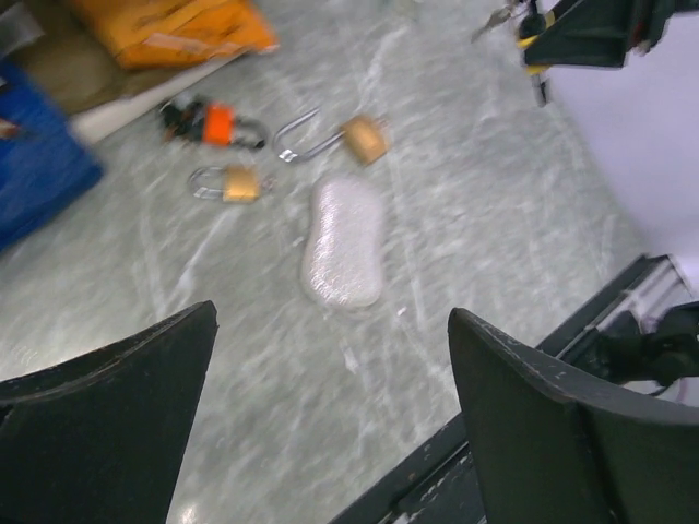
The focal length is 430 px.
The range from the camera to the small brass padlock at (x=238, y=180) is 43.6 centimeters.
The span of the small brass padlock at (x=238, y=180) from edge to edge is 3.5 centimeters.
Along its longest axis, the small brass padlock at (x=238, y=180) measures 7.0 centimeters.
